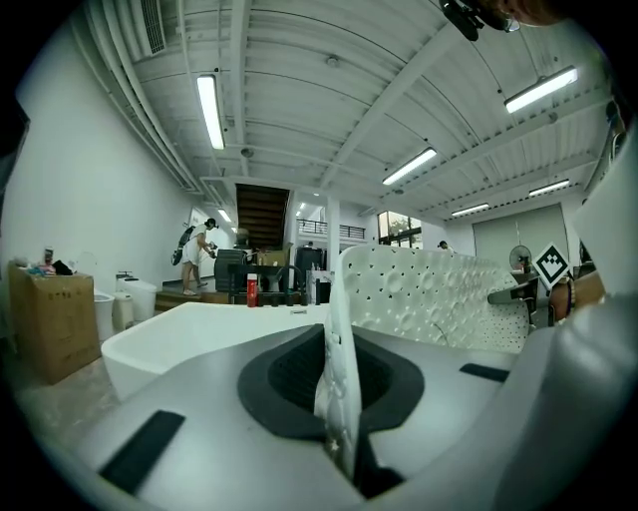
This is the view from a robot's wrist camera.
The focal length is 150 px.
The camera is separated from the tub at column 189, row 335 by 39.9 centimeters.
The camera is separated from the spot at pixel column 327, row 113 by 159.5 centimeters.
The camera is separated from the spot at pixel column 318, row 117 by 166.9 centimeters.
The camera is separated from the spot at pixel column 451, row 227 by 510.7 centimeters.
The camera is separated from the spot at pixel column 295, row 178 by 315.8 centimeters.
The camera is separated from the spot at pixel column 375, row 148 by 219.1 centimeters.
